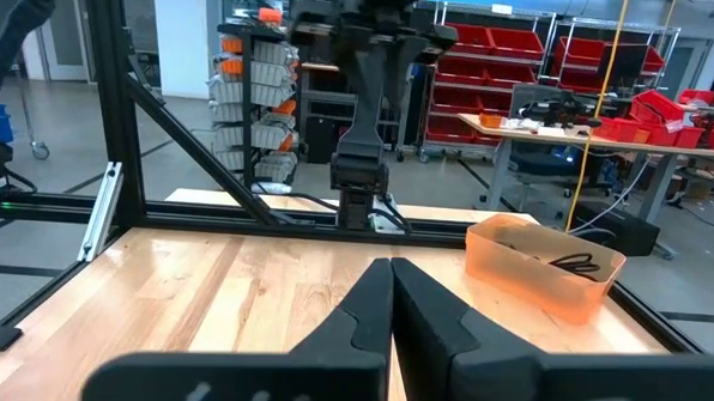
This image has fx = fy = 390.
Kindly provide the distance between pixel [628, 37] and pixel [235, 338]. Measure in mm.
5459 mm
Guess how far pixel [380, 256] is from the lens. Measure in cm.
59.8 cm
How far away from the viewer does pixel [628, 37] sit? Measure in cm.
438.1 cm
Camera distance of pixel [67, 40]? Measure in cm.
495.5 cm
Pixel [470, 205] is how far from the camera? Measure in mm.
3198 mm
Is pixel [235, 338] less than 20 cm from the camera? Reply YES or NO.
NO
